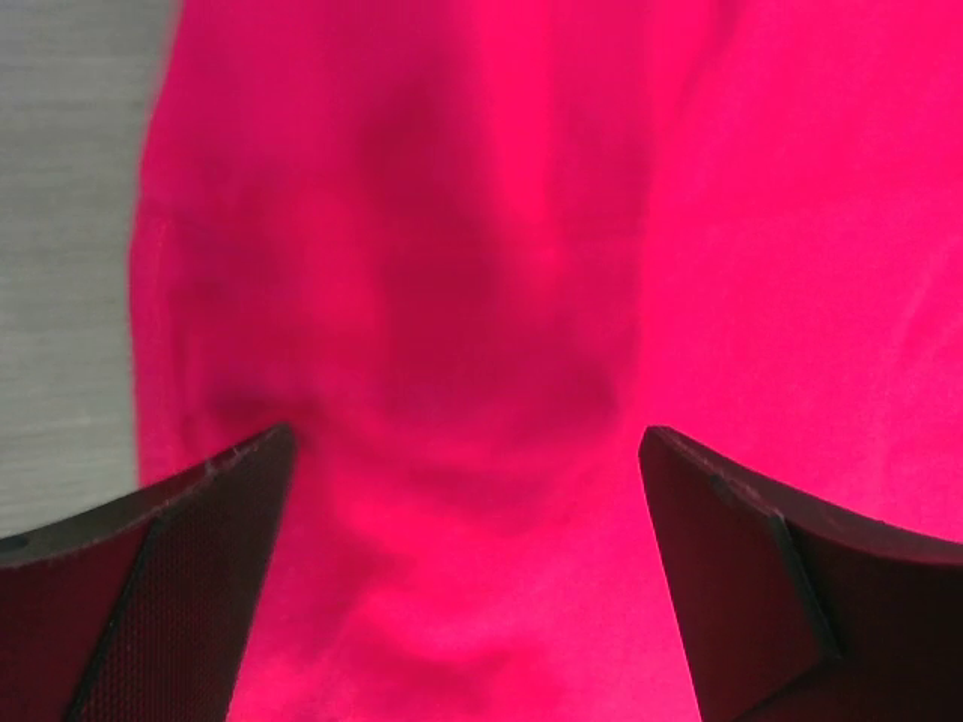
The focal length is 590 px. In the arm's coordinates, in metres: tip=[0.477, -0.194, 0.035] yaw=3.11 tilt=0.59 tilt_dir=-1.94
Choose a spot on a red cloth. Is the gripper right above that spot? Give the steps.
Red cloth: pixel (476, 239)
Where the gripper would land: (468, 434)
Offset right in the image ≈ 0.002 m
Offset up in the image ≈ 0.048 m
Image right, in the arm's axes = (cos(yaw), sin(yaw)) = (cos(3.11), sin(3.11)) = (-1.000, 0.032)
Image up, in the arm's axes = (-sin(yaw), cos(yaw)) = (-0.032, -1.000)
Move = offset right * image right + offset up * image up = 0.002 * (-1.000, 0.032) + 0.048 * (-0.032, -1.000) = (-0.004, -0.048) m
New position = tip + move = (0.477, -0.194) + (-0.004, -0.048) = (0.473, -0.242) m
Length of the move = sqrt((-0.004)^2 + (-0.048)^2) = 0.048 m
Lined up (within 0.02 m)? 0.048 >= 0.02, so no
